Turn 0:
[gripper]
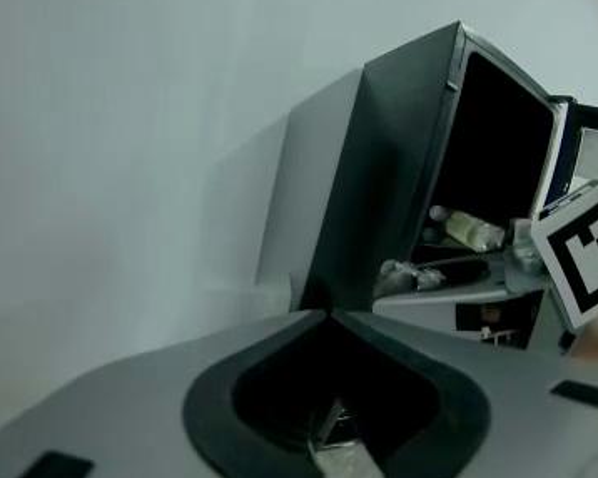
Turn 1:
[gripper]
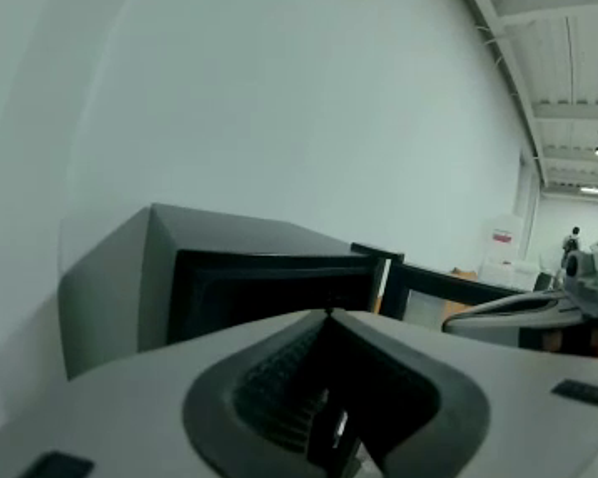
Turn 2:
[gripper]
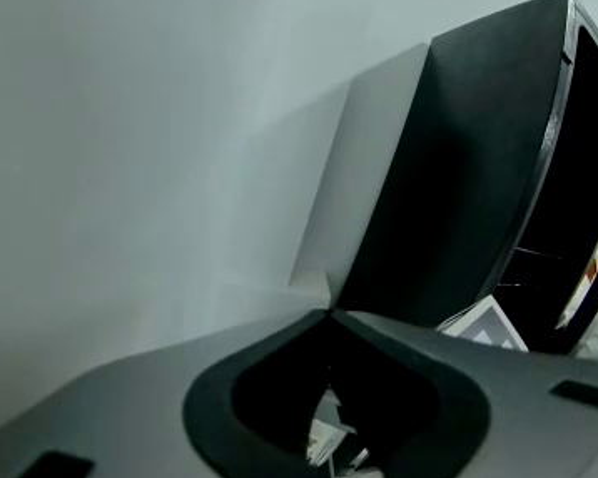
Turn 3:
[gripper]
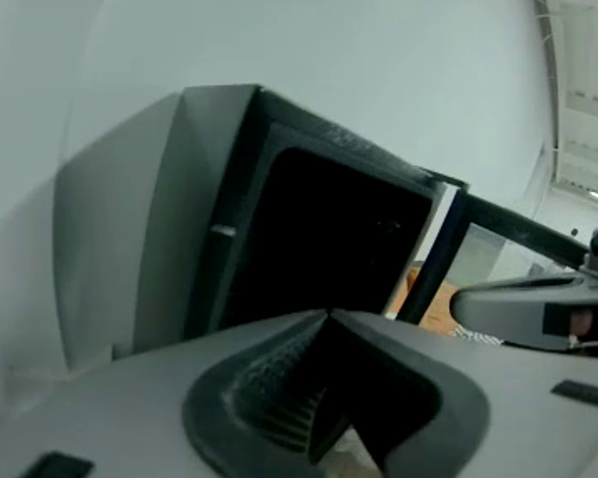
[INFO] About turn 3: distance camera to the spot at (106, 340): 573 millimetres
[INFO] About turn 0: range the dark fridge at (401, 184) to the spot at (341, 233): 236 millimetres
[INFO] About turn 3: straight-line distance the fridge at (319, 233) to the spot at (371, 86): 457 millimetres
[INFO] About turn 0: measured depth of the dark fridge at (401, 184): 397 millimetres
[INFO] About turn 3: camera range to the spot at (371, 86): 612 millimetres
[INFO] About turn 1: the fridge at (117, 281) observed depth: 528 millimetres
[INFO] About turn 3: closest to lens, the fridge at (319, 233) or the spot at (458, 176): the fridge at (319, 233)
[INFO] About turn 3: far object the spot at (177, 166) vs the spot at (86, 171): the spot at (86, 171)
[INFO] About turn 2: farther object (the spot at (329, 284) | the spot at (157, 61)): the spot at (329, 284)
